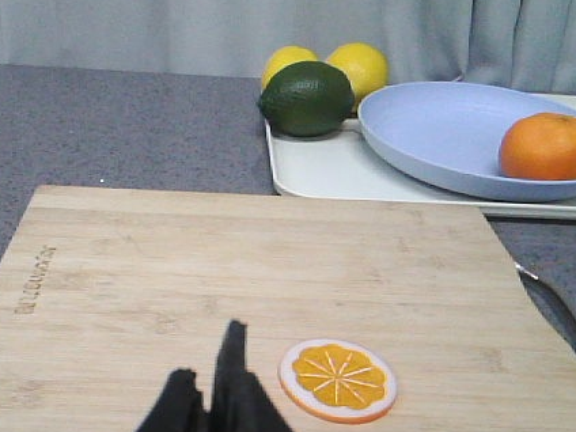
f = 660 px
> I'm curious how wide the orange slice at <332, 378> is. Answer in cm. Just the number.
5.7
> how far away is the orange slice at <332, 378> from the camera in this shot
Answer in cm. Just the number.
33.2
